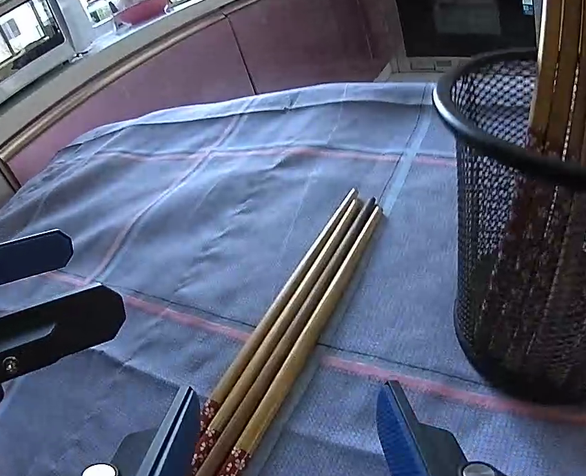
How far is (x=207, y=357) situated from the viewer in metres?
0.183

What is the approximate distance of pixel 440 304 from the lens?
172mm

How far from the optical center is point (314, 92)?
0.352 m

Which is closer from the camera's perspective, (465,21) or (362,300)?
(362,300)

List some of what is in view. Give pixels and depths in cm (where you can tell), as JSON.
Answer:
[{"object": "black mesh holder", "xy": [577, 242]}, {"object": "microwave", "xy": [8, 35], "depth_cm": 67.2}]

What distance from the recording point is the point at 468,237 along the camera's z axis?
12.1 cm

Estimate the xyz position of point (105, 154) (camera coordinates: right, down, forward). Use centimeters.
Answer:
(-19.2, -9.1, 40.4)

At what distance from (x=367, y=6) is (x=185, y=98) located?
5.036 feet

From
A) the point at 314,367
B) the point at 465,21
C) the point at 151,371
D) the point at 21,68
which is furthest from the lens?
the point at 465,21

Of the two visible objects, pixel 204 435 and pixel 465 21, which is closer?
pixel 204 435

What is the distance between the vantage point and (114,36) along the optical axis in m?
0.871

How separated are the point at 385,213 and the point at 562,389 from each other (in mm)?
133

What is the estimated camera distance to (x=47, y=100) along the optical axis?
2.088 ft

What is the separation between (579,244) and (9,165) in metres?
0.737

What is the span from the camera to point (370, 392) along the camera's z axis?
0.488 feet

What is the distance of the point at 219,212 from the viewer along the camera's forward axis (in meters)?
0.268

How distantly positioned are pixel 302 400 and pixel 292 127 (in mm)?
228

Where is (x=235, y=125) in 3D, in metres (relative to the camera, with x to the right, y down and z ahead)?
(-0.050, -0.101, 0.365)
